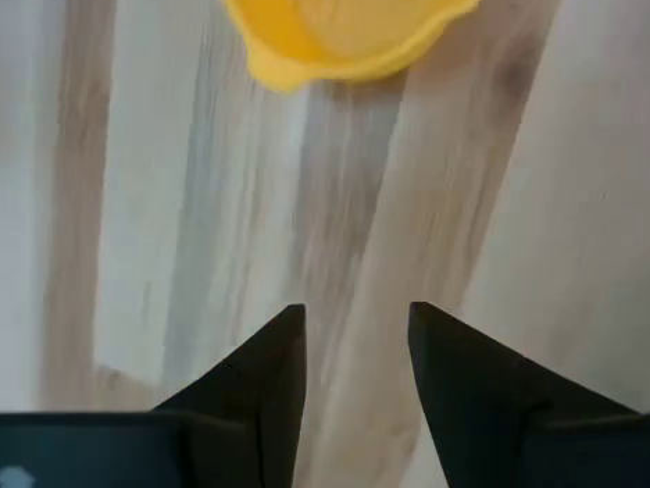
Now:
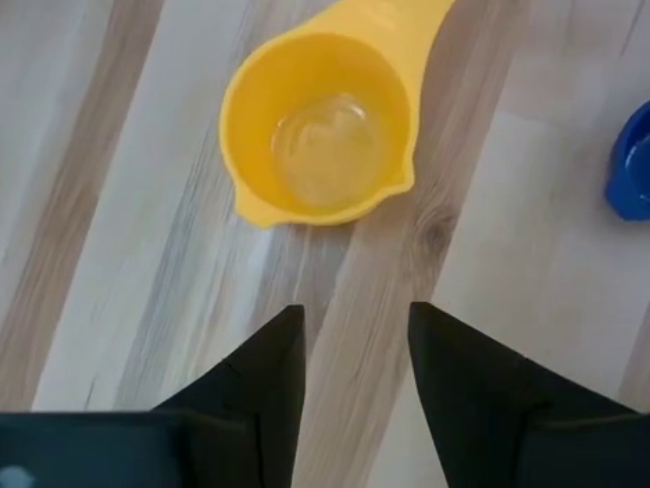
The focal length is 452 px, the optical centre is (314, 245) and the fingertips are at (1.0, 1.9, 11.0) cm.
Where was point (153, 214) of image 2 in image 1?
[170, 100]
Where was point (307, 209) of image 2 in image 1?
[343, 57]
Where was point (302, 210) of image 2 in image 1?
[336, 60]
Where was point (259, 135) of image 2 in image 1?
out of view
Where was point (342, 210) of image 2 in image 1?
[389, 51]
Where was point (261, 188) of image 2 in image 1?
[279, 38]
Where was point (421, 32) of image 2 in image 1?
out of view
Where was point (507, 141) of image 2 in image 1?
out of view
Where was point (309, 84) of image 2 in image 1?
out of view
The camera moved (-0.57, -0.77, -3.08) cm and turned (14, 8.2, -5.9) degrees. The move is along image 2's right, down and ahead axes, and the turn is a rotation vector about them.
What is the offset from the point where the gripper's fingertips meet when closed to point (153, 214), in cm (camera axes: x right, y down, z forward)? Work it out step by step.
Same point in image 1: (170, 100)
Lens distortion: small
Corrected for the turn = (170, 100) rotated by (-14, -8.2, 5.9) degrees = (115, 193)
Disparity in x = 115 − 153 = -38 px
Pixels from centre = 115 − 314 = -199 px
Depth = (focal length × move right − pixels from centre × move ahead) / disparity = (452 × (-0.57) − (-199) × (-3.08)) / (-38) = (-257.64 − 612.92) / (-38) = -870.56 / (-38) = 22.9 cm
Right of the camera = (x − centre x) × depth / focal length = (153 − 314) × 22.9 / 452 = -8.2 cm
Down from the camera = (y − centre y) × depth / focal length = (214 − 245) × 22.9 / 452 = -1.6 cm
From the fingertips = (right, down, depth) − fingertips = (-8.2, -1.6, 22.9) − (1.0, 1.9, 11.0) = (-9.2, -3.5, 11.9) cm
Between the fingers? no
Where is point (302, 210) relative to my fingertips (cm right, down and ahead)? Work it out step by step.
Same point in image 1: (336, 60)
Lens distortion: small
Corrected for the turn = (336, 60) rotated by (-14, -8.2, 5.9) degrees = (284, 179)
Disparity in y = 179 − 210 = -31 px
Pixels from centre = 179 − 245 = -66 px
Depth = (focal length × move down − pixels from centre × move ahead) / disparity = (452 × (-0.77) − (-66) × (-3.08)) / (-31) = (-348.04 − 203.28) / (-31) = -551.32 / (-31) = 17.8 cm
Right of the camera = (x − centre x) × depth / focal length = (302 − 314) × 17.8 / 452 = -0.5 cm
Down from the camera = (y − centre y) × depth / focal length = (210 − 245) × 17.8 / 452 = -1.4 cm
From the fingertips = (right, down, depth) − fingertips = (-0.5, -1.4, 17.8) − (1.0, 1.9, 11.0) = (-1.5, -3.3, 6.8) cm
Between the fingers? no
